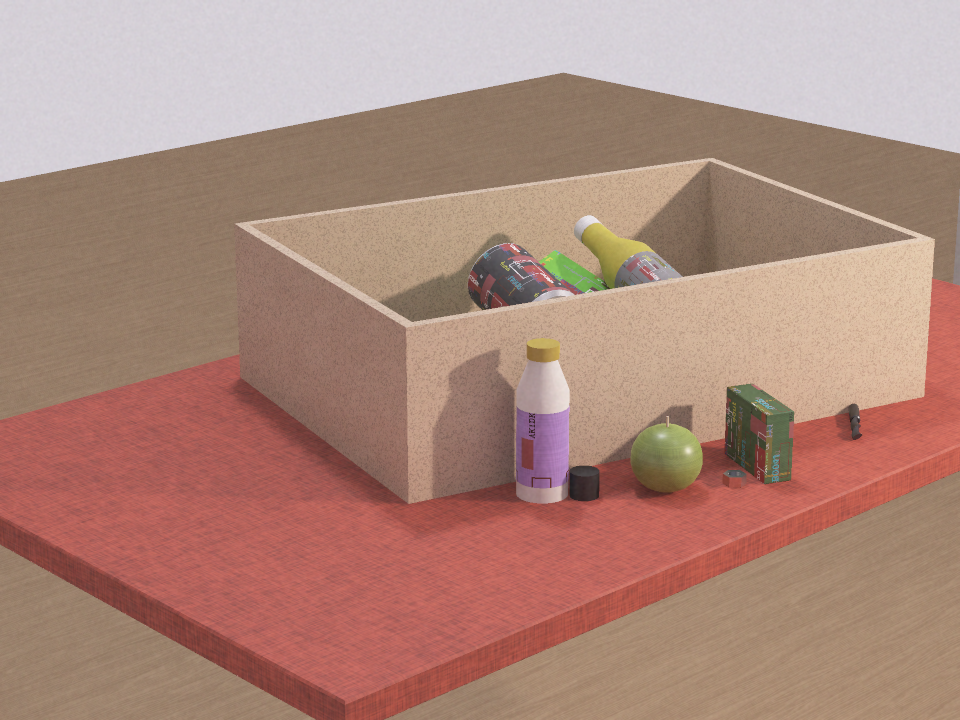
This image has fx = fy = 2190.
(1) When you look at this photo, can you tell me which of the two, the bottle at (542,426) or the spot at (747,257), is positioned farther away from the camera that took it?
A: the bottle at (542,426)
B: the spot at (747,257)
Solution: B
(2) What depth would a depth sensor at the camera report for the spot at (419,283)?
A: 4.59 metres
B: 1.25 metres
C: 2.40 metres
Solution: C
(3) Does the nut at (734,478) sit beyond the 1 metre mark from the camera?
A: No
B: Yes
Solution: B
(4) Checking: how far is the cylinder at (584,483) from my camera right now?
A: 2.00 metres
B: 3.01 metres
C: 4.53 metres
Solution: A
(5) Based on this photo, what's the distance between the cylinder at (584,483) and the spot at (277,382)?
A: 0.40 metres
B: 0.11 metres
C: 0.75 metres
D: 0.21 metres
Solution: A
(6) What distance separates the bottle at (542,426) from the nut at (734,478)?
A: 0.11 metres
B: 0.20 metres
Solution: B
